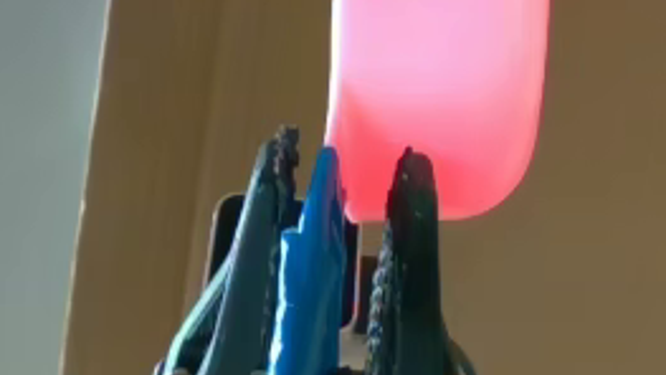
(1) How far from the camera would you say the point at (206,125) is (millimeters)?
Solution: 901 millimeters
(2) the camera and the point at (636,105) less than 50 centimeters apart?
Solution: No
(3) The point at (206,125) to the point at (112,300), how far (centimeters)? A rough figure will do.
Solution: 22 centimeters
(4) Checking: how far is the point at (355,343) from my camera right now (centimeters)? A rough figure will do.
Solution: 22 centimeters
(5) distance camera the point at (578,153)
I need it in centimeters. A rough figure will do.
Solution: 86 centimeters
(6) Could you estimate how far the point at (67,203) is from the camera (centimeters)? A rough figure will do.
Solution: 225 centimeters
